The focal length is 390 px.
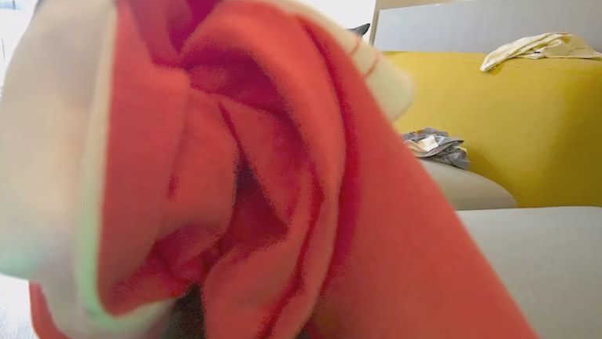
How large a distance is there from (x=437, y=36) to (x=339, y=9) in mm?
951

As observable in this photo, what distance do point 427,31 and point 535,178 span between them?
82.1cm

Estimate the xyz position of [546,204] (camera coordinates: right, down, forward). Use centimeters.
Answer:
(58.0, 8.6, 103.8)

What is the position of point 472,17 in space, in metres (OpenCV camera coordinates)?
(0.583, -0.523, 1.477)

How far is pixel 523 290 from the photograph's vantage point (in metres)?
0.47

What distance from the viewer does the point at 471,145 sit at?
1146 millimetres

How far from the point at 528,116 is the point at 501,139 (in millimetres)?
78

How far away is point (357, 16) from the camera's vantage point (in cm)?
222.3

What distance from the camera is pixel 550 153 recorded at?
1008mm

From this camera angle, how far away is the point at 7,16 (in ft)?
8.72

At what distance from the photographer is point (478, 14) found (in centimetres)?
145.8

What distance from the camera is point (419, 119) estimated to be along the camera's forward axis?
1.33 m

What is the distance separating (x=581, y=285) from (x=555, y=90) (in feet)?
2.12

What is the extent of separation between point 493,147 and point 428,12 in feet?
2.49

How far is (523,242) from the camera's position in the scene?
1.995 ft

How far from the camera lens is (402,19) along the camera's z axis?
172.4 centimetres

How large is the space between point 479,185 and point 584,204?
0.33m

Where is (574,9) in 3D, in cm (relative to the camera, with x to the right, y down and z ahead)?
(75.9, -44.7, 123.0)
